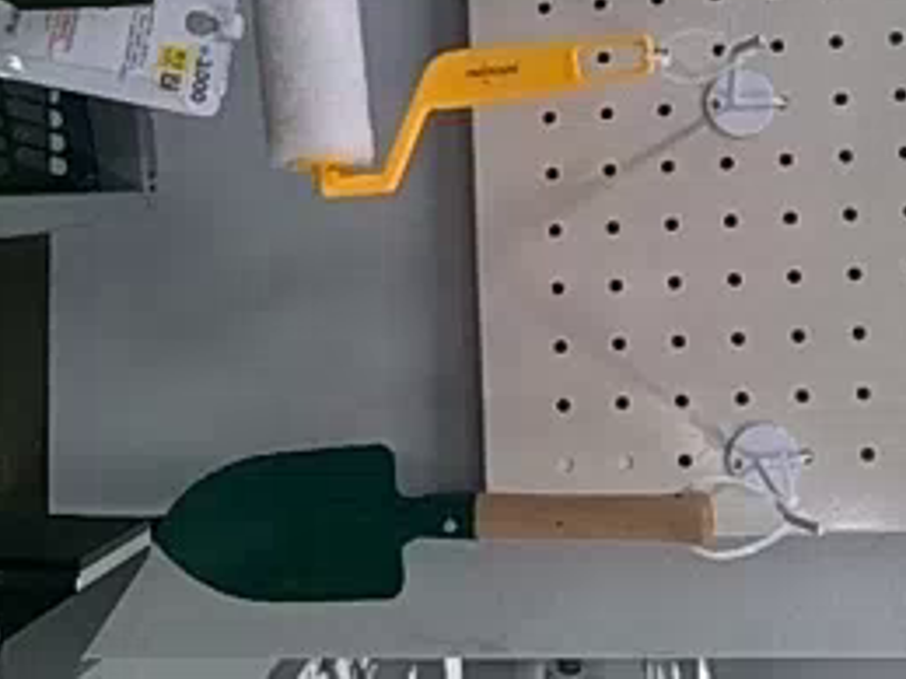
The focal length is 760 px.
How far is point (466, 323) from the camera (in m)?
0.418
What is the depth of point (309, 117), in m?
0.287
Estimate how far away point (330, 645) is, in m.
0.416
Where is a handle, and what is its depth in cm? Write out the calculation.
Position in the image: (669, 519)
Edge pixels: (477, 519), (711, 519)
Apparent size = 711 − 477 = 234 px
Real size ≈ 8.8 cm
Depth = focal length × real size ÷ apparent size = 760 × 8.8 ÷ 234 = 28.6 cm
